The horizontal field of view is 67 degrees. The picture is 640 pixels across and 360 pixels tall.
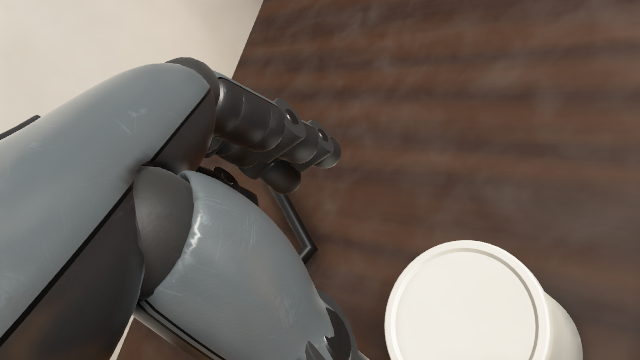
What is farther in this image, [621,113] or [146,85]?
[621,113]

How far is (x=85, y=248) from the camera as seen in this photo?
67 millimetres

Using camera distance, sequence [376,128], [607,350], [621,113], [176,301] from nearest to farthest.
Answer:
[176,301]
[607,350]
[621,113]
[376,128]

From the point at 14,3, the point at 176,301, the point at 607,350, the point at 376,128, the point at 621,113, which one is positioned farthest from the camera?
the point at 14,3

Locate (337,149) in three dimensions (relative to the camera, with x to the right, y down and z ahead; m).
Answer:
(0.007, -0.013, 0.208)

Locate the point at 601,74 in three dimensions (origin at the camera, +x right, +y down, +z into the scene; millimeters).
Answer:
(221, -83, 381)

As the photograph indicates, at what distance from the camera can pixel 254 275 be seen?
0.294 feet

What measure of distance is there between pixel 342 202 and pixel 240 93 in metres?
0.348

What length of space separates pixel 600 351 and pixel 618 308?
0.098 feet

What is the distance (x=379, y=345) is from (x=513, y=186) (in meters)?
0.169

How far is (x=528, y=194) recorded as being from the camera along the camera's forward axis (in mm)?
378

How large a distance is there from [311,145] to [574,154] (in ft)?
0.881

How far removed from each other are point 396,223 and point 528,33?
20.7 centimetres

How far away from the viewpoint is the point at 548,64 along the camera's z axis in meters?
0.412

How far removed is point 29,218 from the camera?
0.209ft

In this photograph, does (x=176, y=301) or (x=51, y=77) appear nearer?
(x=176, y=301)

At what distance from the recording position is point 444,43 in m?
0.490

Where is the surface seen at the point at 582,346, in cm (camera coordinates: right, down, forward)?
(17.1, 10.8, 31.7)

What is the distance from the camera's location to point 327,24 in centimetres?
62.0

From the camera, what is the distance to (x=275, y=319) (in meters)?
0.093

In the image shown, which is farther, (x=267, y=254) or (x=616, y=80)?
(x=616, y=80)

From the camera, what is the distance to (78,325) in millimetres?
63

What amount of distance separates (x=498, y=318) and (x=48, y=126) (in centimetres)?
24.1
